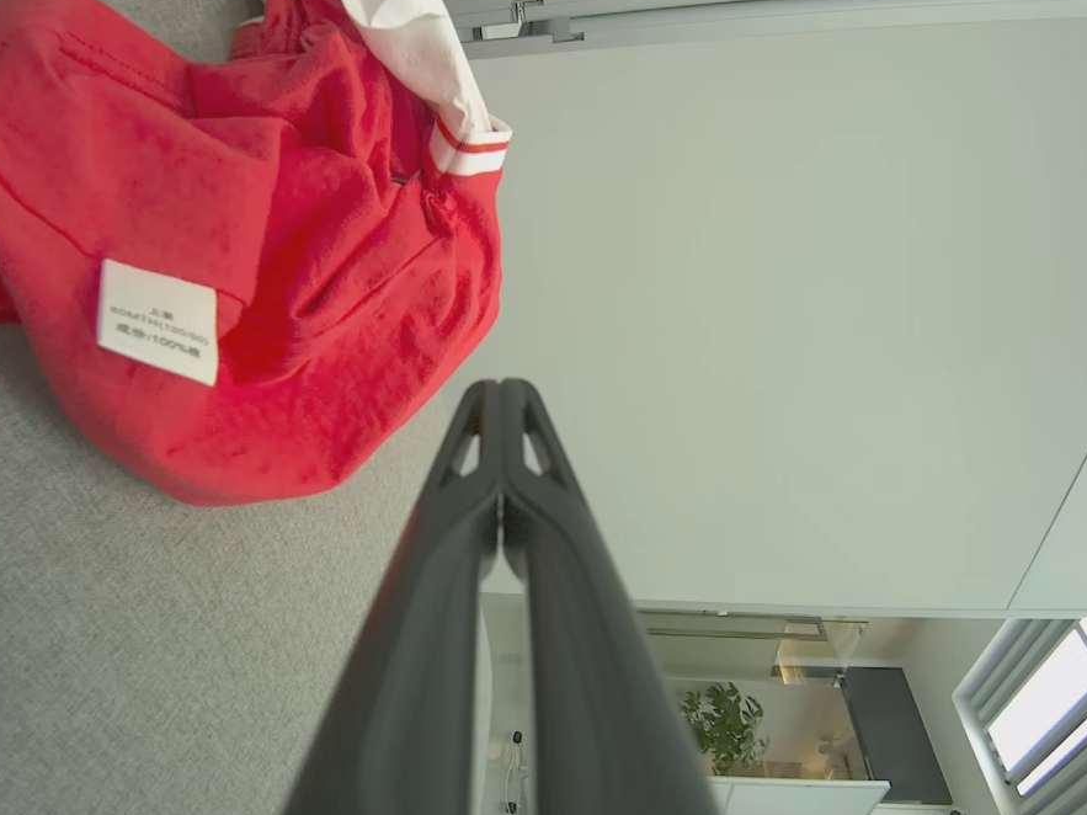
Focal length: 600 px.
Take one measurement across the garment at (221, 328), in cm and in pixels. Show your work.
Real span ≈ 13.0 cm
Edge pixels: (168, 47), (255, 501)
Span in pixels = sqrt((255 - 168)^2 + (501 - 47)^2) = 462 px
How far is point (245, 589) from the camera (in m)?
0.206
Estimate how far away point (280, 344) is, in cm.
18.0
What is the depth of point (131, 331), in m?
0.115
